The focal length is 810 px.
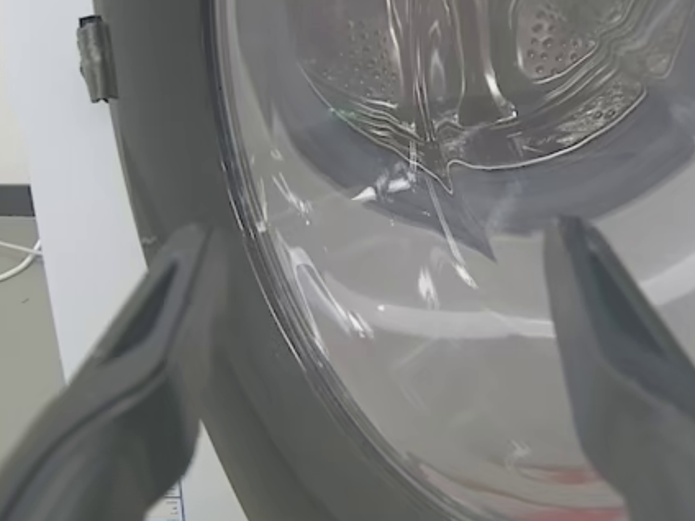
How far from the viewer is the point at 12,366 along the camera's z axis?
3.069 ft

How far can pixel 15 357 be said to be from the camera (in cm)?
94.5

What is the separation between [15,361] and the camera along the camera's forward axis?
3.084ft

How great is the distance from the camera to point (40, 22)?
467 mm
